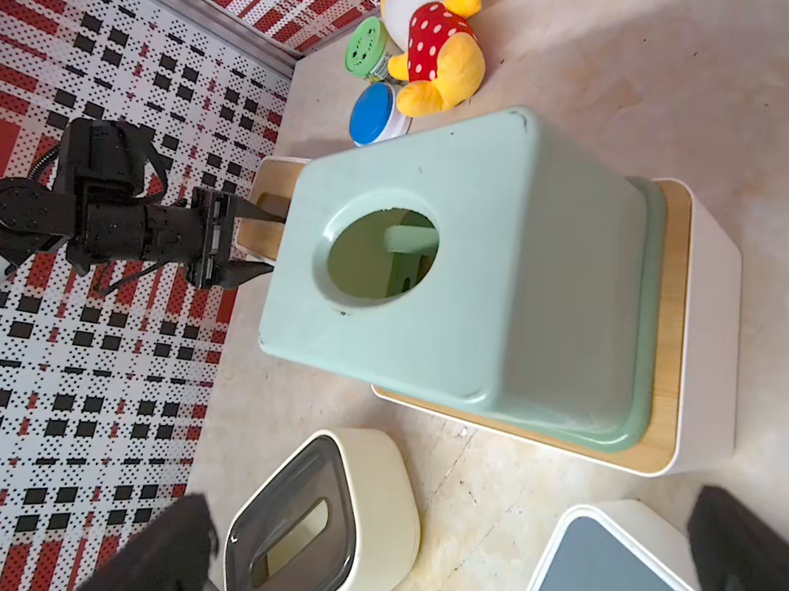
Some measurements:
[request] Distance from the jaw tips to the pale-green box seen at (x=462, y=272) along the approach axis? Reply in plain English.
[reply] Roughly 9.8 cm ahead of the tips.
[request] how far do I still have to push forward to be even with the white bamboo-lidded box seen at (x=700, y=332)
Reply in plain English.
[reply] That'd be 13.0 cm.
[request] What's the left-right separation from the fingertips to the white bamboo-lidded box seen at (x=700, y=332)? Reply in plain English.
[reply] 12.0 cm right.
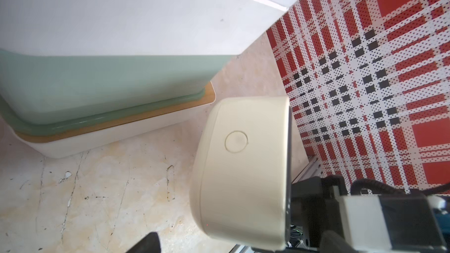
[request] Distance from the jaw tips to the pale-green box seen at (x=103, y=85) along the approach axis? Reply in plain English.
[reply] Roughly 6.3 cm ahead of the tips.
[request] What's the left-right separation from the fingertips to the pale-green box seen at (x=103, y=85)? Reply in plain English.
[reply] 9.8 cm left.
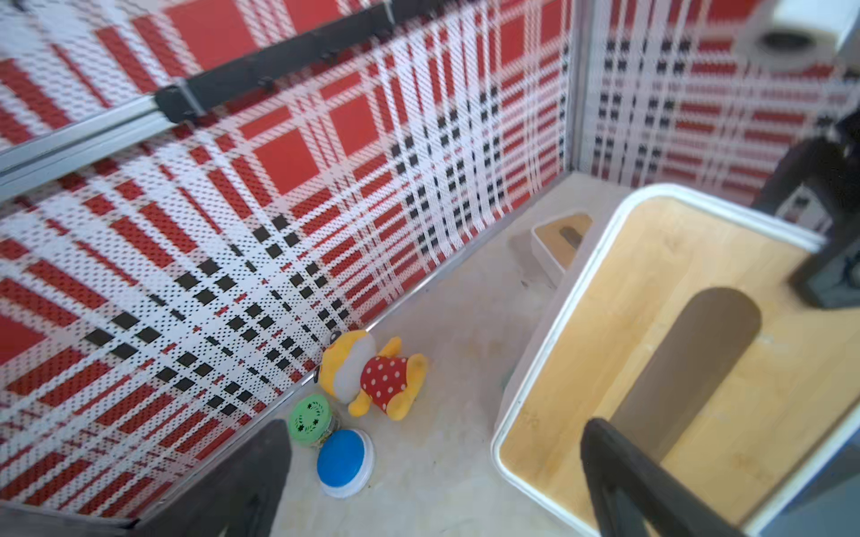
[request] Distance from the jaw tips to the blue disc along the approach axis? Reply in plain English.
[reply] Roughly 21.9 cm ahead of the tips.
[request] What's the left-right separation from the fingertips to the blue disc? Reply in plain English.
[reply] 13.5 cm left.
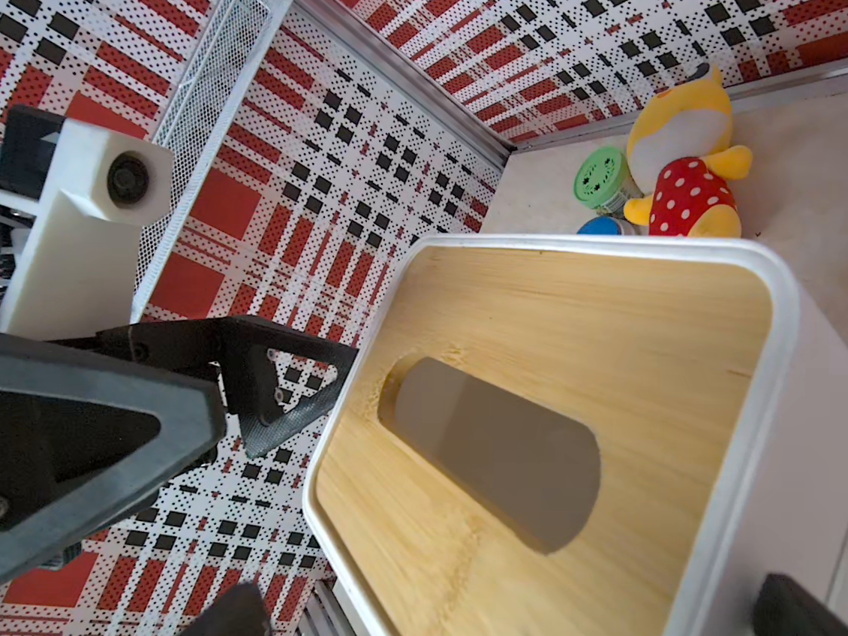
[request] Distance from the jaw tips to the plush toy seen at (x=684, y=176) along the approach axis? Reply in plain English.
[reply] Roughly 41.1 cm ahead of the tips.
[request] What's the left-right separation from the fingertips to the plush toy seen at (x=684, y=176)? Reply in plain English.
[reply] 16.7 cm right.
